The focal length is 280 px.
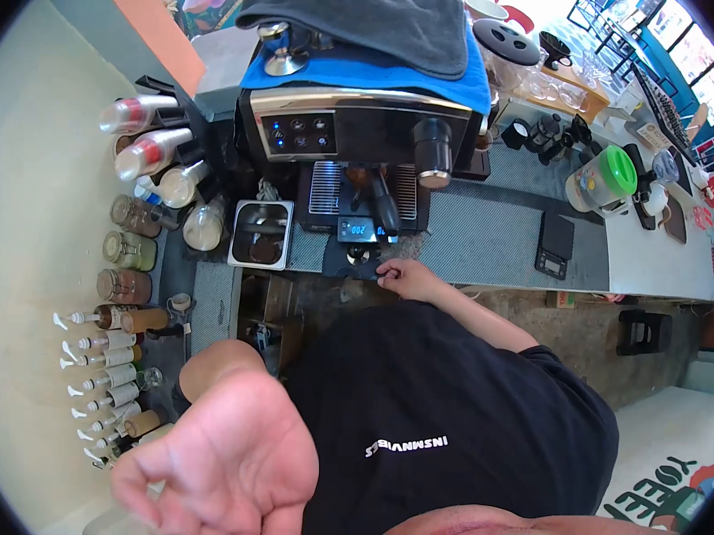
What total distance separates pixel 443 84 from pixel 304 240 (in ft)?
1.884

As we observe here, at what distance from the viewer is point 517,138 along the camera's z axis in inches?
28.25

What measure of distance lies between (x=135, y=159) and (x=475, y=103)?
0.521 meters

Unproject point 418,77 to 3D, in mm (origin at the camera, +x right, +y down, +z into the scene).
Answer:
(69, -213, 248)

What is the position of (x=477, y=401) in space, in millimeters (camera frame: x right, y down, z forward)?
(114, 128, 220)

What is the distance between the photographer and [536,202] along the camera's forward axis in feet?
2.341

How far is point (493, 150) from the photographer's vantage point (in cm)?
72.6

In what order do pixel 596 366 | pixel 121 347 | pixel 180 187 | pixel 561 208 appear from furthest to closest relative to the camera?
pixel 596 366, pixel 561 208, pixel 121 347, pixel 180 187

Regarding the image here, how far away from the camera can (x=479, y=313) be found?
46.0 cm

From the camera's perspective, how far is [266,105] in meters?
0.275

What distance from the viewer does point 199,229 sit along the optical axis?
558 mm

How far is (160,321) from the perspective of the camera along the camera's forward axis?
64.8cm

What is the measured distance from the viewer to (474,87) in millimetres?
241

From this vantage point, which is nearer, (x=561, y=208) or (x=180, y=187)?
(x=180, y=187)

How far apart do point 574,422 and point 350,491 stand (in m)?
0.205

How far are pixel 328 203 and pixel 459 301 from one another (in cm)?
36.1

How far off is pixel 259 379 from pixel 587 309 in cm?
222.6

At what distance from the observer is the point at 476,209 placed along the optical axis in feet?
2.388

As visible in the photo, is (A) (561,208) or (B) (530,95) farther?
(A) (561,208)

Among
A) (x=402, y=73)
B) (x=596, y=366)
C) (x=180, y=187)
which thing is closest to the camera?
(x=402, y=73)

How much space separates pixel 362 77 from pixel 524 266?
2.330 feet

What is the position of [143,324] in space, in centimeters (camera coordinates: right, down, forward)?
(-58.4, 15.7, 57.0)

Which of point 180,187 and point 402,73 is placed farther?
point 180,187
